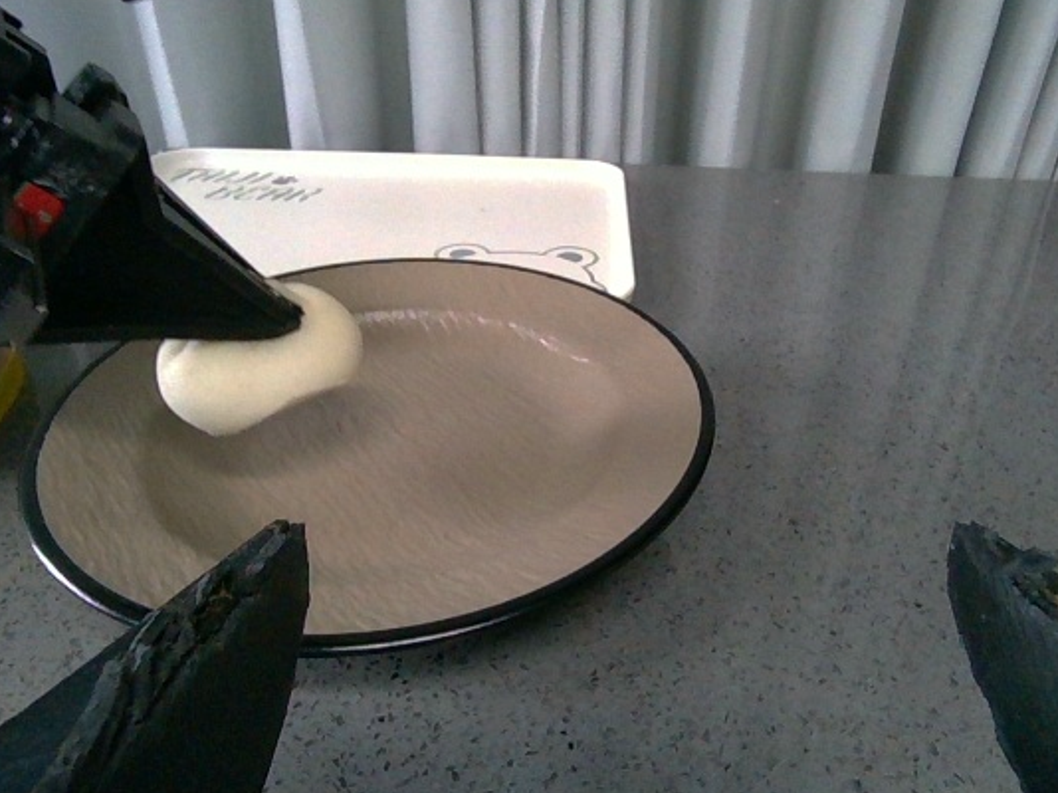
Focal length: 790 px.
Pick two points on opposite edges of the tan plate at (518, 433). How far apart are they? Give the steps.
True span ≈ 20.8 cm
Opposite edges: (26, 513), (710, 399)
Apparent span = √((710 - 26)² + (513 - 399)²) = 693 px
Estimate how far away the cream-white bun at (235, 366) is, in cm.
24.9
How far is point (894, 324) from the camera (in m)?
0.435
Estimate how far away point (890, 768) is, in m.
0.206
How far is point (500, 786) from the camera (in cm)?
20.1
